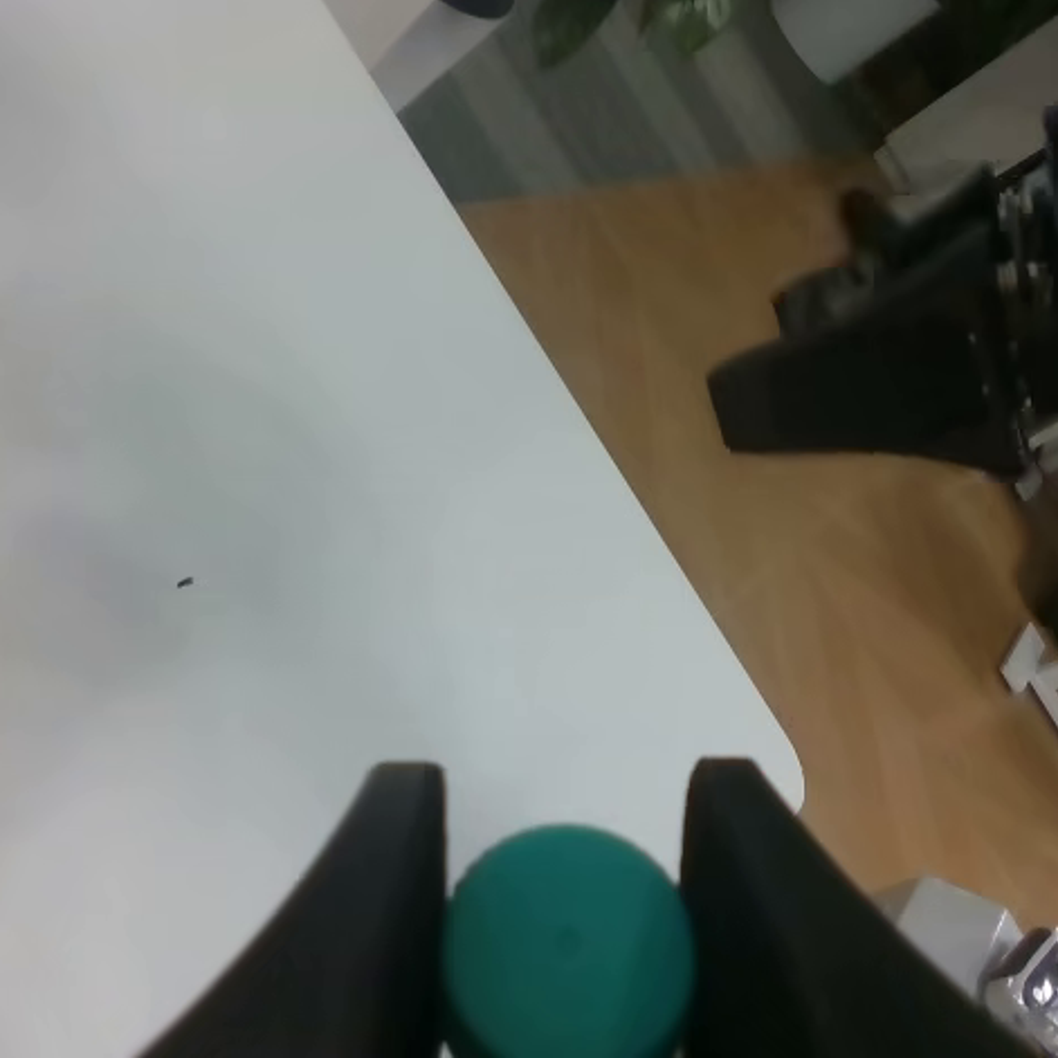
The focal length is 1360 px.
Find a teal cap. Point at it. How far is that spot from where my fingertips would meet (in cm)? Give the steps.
Where the fingertips would meet: at (564, 859), depth ≈ 12.4 cm
Teal cap: at (531, 906), depth ≈ 10.6 cm
Ahead = object depth - fingertip depth = 10.6 - 12.4 = -1.8 cm
Right of the fingertips ≈ -0.3 cm
Down from the fingertips ≈ -0.1 cm
Total distance = sqrt(ahead^2 + right^2 + down^2) = sqrt((-1.8)^2 + (-0.3)^2 + (-0.1)^2) = 1.8 cm
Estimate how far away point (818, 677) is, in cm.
178.8
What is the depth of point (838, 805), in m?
1.66
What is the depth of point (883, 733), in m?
1.85
